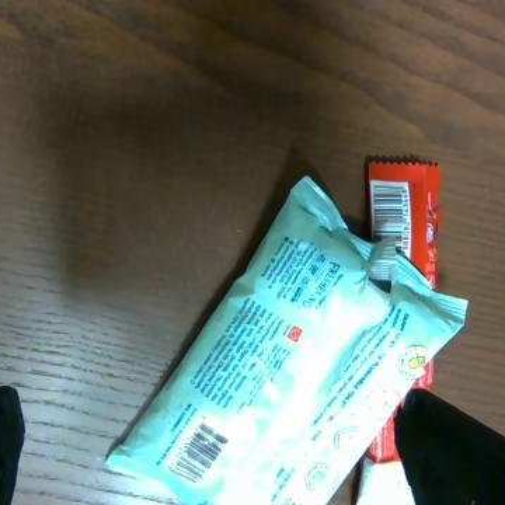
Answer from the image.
(1) Taking image rows numbered from the top, is the row of the teal packet at (307, 357) minus the row of the red bar positive or negative?
Solution: Positive
(2) Holding the gripper still, which way must the red bar be shifted, right or left as the camera sees it, to end up at the gripper?
Solution: Left
(3) Which direction of camera yaw, right or left, would bring the red bar closer to the middle of the image?
Solution: Right
